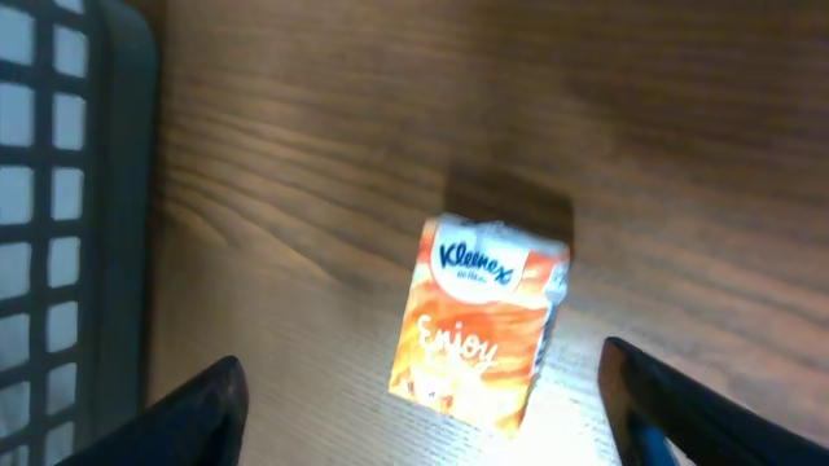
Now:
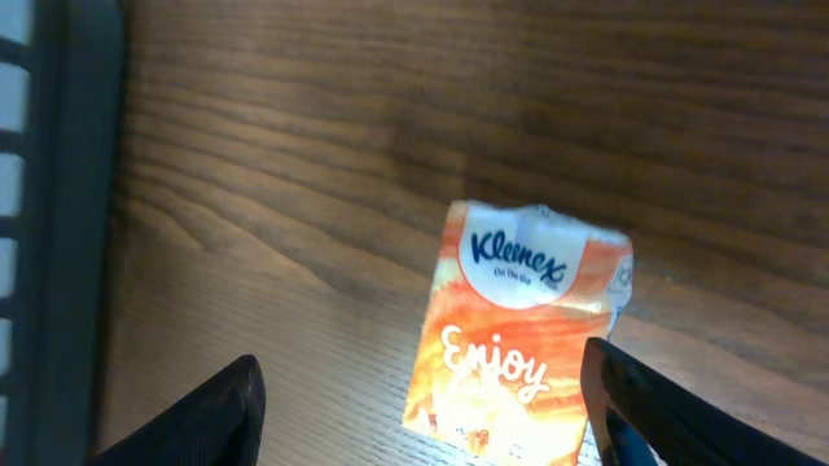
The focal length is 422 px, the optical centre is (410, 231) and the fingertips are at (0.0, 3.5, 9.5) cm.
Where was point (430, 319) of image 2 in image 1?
[409, 309]
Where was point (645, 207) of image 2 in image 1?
[584, 221]
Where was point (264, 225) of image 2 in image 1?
[279, 226]
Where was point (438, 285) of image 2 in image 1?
[415, 283]
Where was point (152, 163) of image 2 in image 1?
[183, 170]
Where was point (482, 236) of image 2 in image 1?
[448, 246]
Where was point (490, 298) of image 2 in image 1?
[453, 295]
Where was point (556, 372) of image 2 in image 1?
[504, 352]
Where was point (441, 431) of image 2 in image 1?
[417, 396]
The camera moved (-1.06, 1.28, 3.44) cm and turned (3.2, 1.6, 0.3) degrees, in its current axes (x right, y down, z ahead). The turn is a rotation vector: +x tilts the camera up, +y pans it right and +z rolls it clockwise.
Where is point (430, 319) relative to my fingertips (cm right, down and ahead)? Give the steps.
Same point in image 1: (409, 309)
Lens distortion: small
Without the rotation = (409, 309) rotated by (-3.2, -1.6, -0.3) degrees = (398, 334)
Shift in x = 398 - 430 = -32 px
Pixels from centre = 398 - 410 = -12 px
Depth = (focal length * move right - pixels from centre * move ahead) / shift = (422 * (-1.06) - (-12) * 3.44) / (-32) = (-447.32 - (-41.28)) / (-32) = -406.04 / (-32) = 12.7 cm
Right of the camera = (x - centre x) * depth / focal length = (430 - 410) * 12.7 / 422 = 0.6 cm
Down from the camera = (y - centre y) * depth / focal length = (319 - 231) * 12.7 / 422 = 2.6 cm
Offset = (right, down, depth) - fingertips = (0.6, 2.6, 12.7) - (0.0, 3.5, 9.5) = (0.6, -0.9, 3.2) cm
Between the fingers? no
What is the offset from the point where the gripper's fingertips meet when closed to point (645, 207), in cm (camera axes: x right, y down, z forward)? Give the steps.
Same point in image 1: (584, 221)
Lens distortion: small
Without the rotation = (584, 221) rotated by (-3.2, -1.6, -0.3) degrees = (570, 244)
Shift in x = 570 - 645 = -75 px
Pixels from centre = 570 - 410 = 160 px
Depth = (focal length * move right - pixels from centre * move ahead) / shift = (422 * (-1.06) - 160 * 3.44) / (-75) = (-447.32 - 550.4) / (-75) = -997.72 / (-75) = 13.3 cm
Right of the camera = (x - centre x) * depth / focal length = (645 - 410) * 13.3 / 422 = 7.4 cm
Down from the camera = (y - centre y) * depth / focal length = (207 - 231) * 13.3 / 422 = -0.8 cm
Offset = (right, down, depth) - fingertips = (7.4, -0.8, 13.3) - (0.0, 3.5, 9.5) = (7.4, -4.3, 3.8) cm
Between the fingers? no
